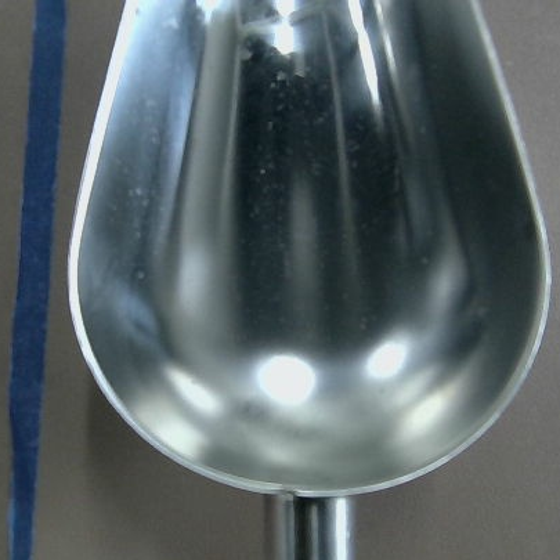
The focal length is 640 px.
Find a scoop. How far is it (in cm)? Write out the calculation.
Pixel: (309, 275)
Edge pixels: (76, 331), (541, 331)
Apparent span = 541 − 76 = 465 px
True span ≈ 10.5 cm
Distance = focal length × true span ÷ apparent span = 640 × 10.5 ÷ 465 = 14.5 cm
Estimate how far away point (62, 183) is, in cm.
18.9
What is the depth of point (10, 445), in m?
0.184
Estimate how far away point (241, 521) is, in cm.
18.2
